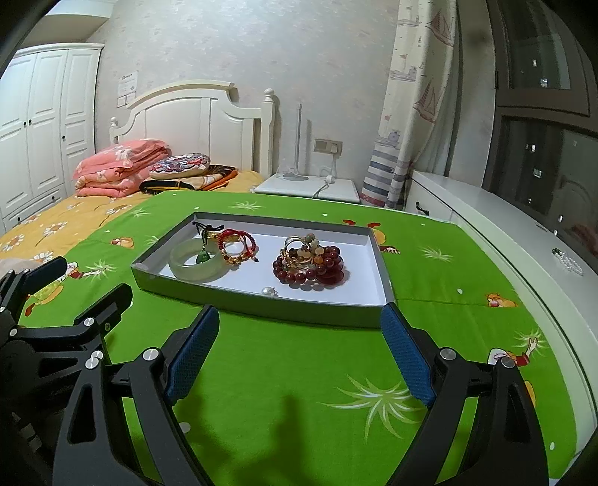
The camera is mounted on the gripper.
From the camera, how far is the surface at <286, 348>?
7.6 inches

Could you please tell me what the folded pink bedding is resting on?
The folded pink bedding is resting on the bed.

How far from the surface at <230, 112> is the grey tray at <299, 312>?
58.7 inches

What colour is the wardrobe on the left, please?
White

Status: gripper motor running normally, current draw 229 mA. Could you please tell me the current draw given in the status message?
229 mA

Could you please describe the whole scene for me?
This is a bedroom, with a shallow box of bracelets and beads resting on a brightly coloured cloth in front of a two-fingered gripper. Behind it are a bed with a headboard and folded bedding, a wardrobe to the left, and a curtain beside a window to the right.

